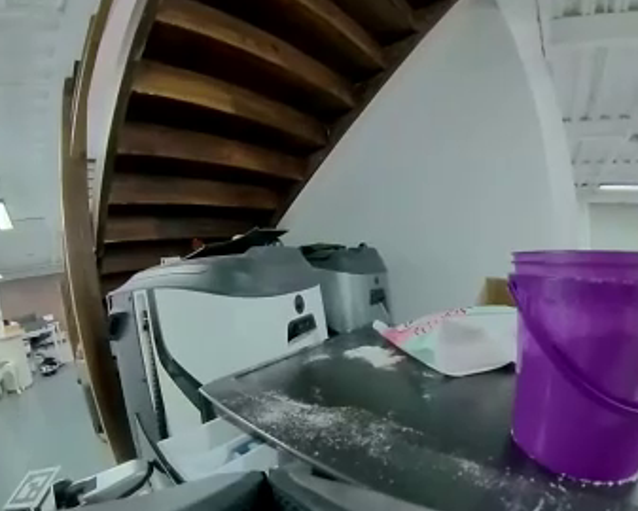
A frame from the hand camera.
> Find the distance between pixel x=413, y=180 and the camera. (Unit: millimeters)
It's about 1462 mm away.
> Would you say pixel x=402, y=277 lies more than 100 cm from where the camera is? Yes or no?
yes
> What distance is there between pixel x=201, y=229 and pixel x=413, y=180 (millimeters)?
It comes to 1233 mm.
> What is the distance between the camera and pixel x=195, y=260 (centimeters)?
Estimated at 70.3 cm.
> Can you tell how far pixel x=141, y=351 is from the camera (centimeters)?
Somewhere near 67.9 cm.
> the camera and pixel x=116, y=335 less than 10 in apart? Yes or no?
no
